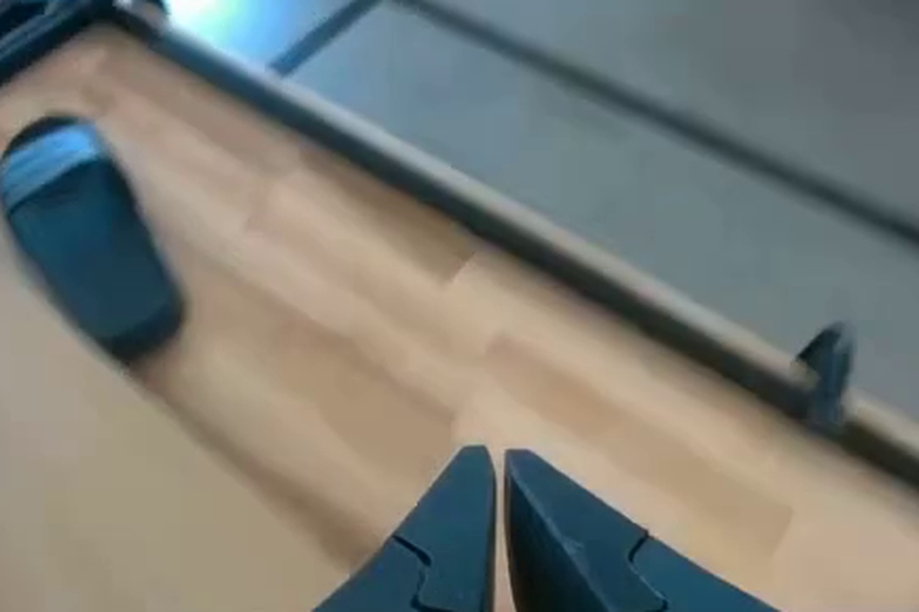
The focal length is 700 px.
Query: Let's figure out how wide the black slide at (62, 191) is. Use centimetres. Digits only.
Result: 8.3
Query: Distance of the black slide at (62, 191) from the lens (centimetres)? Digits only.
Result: 49.7
